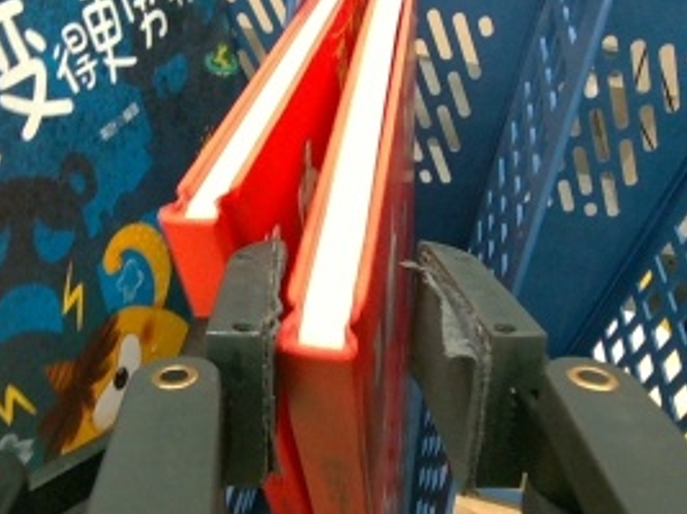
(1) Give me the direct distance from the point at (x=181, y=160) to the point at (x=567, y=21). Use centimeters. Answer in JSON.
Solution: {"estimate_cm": 14.8}
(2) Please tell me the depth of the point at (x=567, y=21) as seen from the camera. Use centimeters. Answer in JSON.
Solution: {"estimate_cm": 18.2}
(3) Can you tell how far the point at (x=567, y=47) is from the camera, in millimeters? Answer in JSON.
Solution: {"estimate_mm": 175}
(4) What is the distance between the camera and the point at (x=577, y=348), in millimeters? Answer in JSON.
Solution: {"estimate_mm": 344}
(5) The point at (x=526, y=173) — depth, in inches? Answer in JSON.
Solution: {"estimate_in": 7.8}
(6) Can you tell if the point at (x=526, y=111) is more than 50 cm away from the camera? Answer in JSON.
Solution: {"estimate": false}
